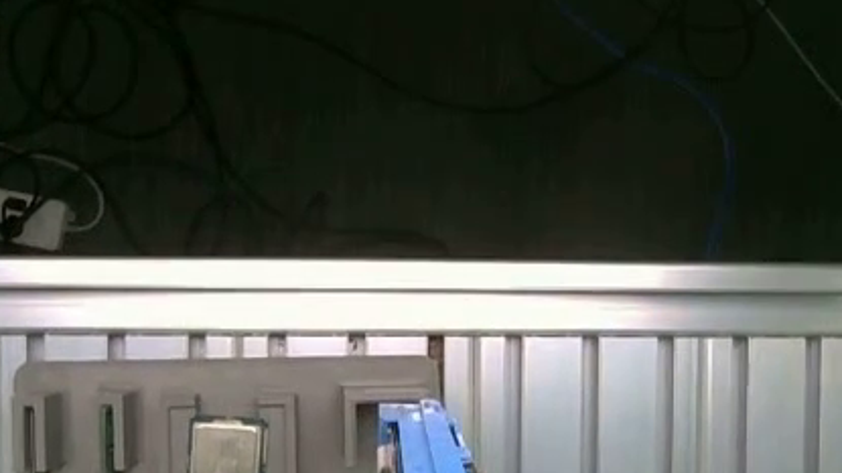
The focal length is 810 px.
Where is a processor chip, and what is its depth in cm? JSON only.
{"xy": [228, 447], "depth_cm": 37.9}
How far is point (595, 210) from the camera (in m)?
1.228
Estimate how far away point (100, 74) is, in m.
1.175
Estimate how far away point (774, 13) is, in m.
1.236
